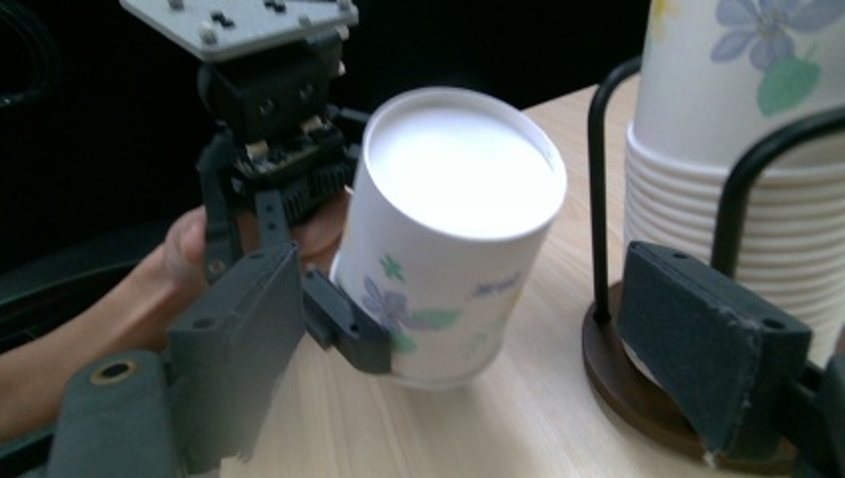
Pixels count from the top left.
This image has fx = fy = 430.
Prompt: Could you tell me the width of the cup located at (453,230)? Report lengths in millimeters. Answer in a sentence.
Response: The physical width of the cup located at (453,230) comes out to 52 millimeters.

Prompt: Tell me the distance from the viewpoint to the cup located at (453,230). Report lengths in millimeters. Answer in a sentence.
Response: The distance between the lens and the cup located at (453,230) is 103 millimeters.

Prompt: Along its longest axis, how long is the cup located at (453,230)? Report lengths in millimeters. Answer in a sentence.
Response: The longest visible dimension of the cup located at (453,230) is 76 millimeters.

